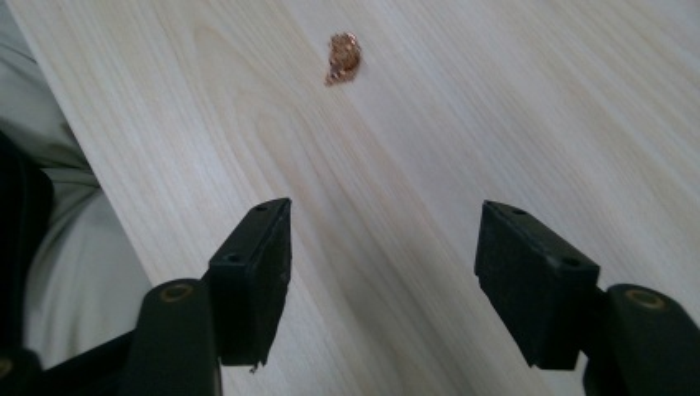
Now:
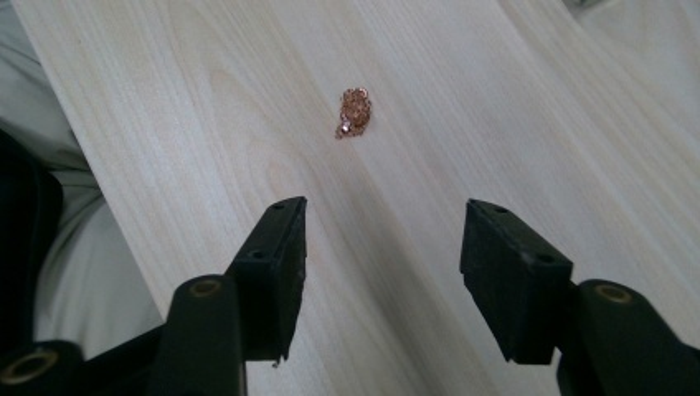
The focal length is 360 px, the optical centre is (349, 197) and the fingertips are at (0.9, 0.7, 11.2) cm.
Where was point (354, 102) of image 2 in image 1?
[343, 46]
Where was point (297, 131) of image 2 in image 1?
[286, 81]
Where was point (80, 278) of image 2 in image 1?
[72, 270]
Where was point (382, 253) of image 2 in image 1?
[388, 211]
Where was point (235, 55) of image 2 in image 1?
[219, 11]
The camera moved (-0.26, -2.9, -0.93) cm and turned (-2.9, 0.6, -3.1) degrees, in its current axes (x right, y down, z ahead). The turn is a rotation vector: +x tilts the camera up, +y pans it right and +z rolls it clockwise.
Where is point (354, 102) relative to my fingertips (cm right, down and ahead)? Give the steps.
Same point in image 1: (343, 46)
Lens distortion: small
Corrected for the turn = (343, 46) rotated by (2.9, -0.6, 3.1) degrees = (348, 24)
Shift in y = 24 - 102 = -78 px
Pixels from centre = 24 - 197 = -173 px
Depth = (focal length × move down - pixels from centre × move ahead) / shift = (360 × (-2.9) - (-173) × (-0.93)) / (-78) = (-1044 - 160.89) / (-78) = -1204.89 / (-78) = 15.4 cm
Right of the camera = (x - centre x) × depth / focal length = (354 - 349) × 15.4 / 360 = 0.2 cm
Down from the camera = (y - centre y) × depth / focal length = (102 - 197) × 15.4 / 360 = -4.1 cm
Offset = (right, down, depth) - fingertips = (0.2, -4.1, 15.4) - (0.9, 0.7, 11.2) = (-0.7, -4.8, 4.2) cm
Would the fingertips close on that exact spot? no
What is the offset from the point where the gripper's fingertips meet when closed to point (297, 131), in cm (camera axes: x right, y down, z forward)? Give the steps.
Same point in image 1: (286, 81)
Lens distortion: small
Corrected for the turn = (286, 81) rotated by (2.9, -0.6, 3.1) degrees = (288, 57)
Shift in y = 57 - 131 = -74 px
Pixels from centre = 57 - 197 = -140 px
Depth = (focal length × move down - pixels from centre × move ahead) / shift = (360 × (-2.9) - (-140) × (-0.93)) / (-74) = (-1044 - 130.2) / (-74) = -1174.2 / (-74) = 15.9 cm
Right of the camera = (x - centre x) × depth / focal length = (297 - 349) × 15.9 / 360 = -2.3 cm
Down from the camera = (y - centre y) × depth / focal length = (131 - 197) × 15.9 / 360 = -2.9 cm
Offset = (right, down, depth) - fingertips = (-2.3, -2.9, 15.9) - (0.9, 0.7, 11.2) = (-3.2, -3.6, 4.7) cm
Would the fingertips close on that exact spot? no
